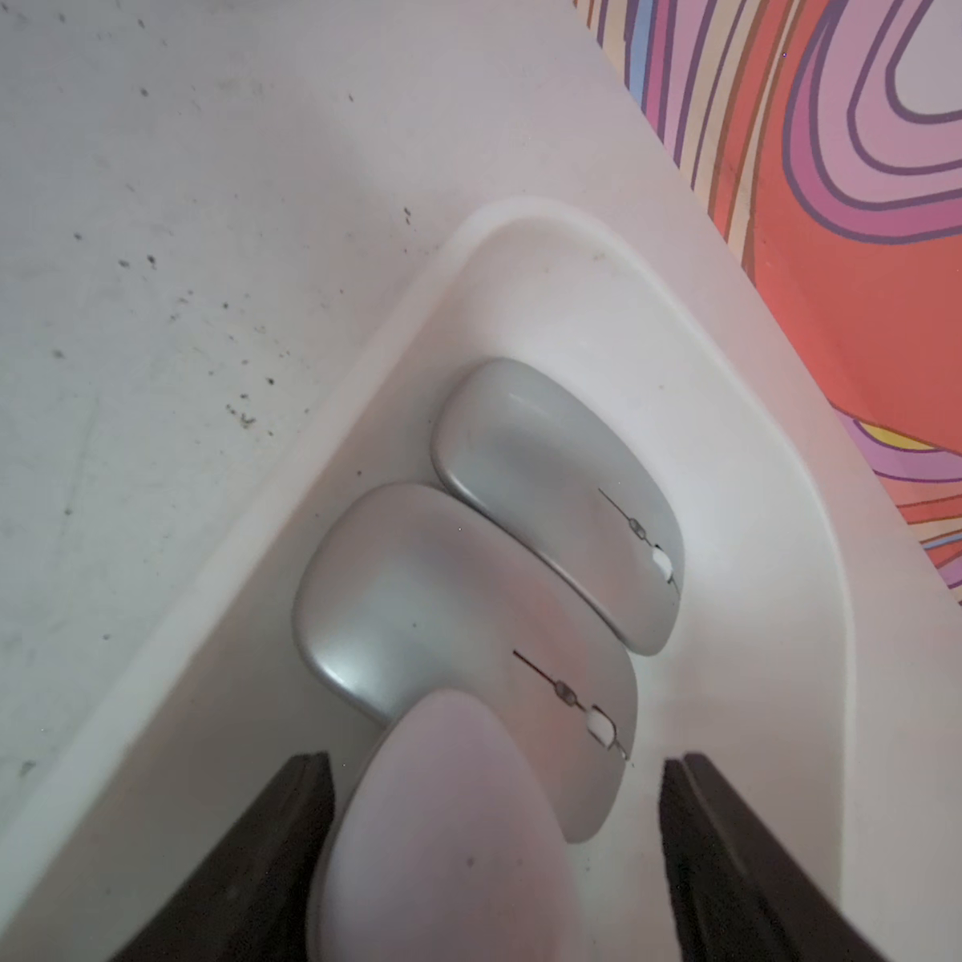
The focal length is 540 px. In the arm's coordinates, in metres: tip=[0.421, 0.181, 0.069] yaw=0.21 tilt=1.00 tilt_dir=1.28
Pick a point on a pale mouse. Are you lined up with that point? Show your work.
Pale mouse: at (440, 834)
Going straight down, the gripper lands at: (377, 760)
Error right in the picture: about -0.016 m, ignoring height (the point only appears right of the landing spot because of the viewpoint)
Error up in the picture: about -0.005 m
Picture right, in the arm's axes = (cos(yaw), sin(yaw)) = (cos(0.21), sin(0.21)) = (0.978, 0.208)
Picture up, in the arm's axes = (-sin(yaw), cos(yaw)) = (-0.208, 0.978)
Move = error right * picture right + error up * picture up = -0.016 * (0.978, 0.208) + (-0.005) * (-0.208, 0.978) = (-0.015, -0.008) m
New position = tip + move = (0.421, 0.181) + (-0.015, -0.008) = (0.406, 0.173) m
Distance to move = sqrt((-0.015)^2 + (-0.008)^2) = 0.017 m
Lined up (within 0.02 m)? 0.017 < 0.02, so yes
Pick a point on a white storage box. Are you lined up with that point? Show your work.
White storage box: at (514, 241)
Going straight down, the gripper lands at: (377, 760)
Error right in the picture: about 0.001 m
Error up in the picture: about 0.116 m
Picture right, in the arm's axes = (cos(yaw), sin(yaw)) = (cos(0.21), sin(0.21)) = (0.978, 0.208)
Picture up, in the arm's axes = (-sin(yaw), cos(yaw)) = (-0.208, 0.978)
Move = error right * picture right + error up * picture up = 0.001 * (0.978, 0.208) + 0.116 * (-0.208, 0.978) = (-0.023, 0.114) m
New position = tip + move = (0.421, 0.181) + (-0.023, 0.114) = (0.398, 0.295) m
Distance to move = sqrt((-0.023)^2 + 0.114^2) = 0.116 m
Lined up (within 0.02 m)? 0.116 >= 0.02, so no
